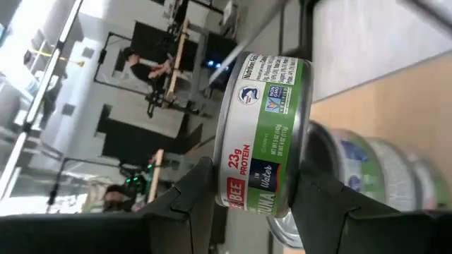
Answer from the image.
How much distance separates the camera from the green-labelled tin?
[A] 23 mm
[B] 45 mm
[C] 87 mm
[C]
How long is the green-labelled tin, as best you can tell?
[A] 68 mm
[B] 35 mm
[A]
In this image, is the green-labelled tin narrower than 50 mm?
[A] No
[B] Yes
[B]
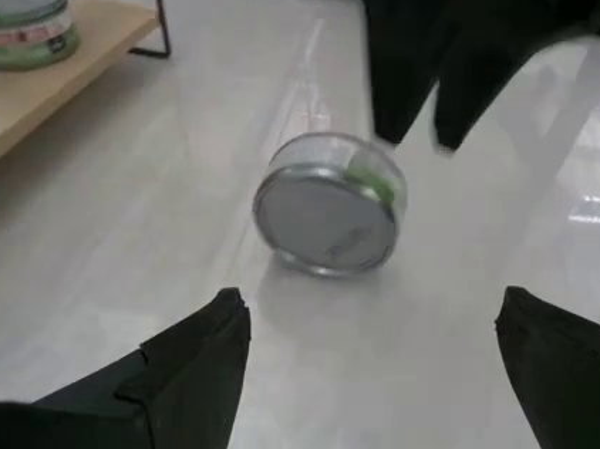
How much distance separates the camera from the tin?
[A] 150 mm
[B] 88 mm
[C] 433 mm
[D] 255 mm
[D]
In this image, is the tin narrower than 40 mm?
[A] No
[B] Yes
[A]
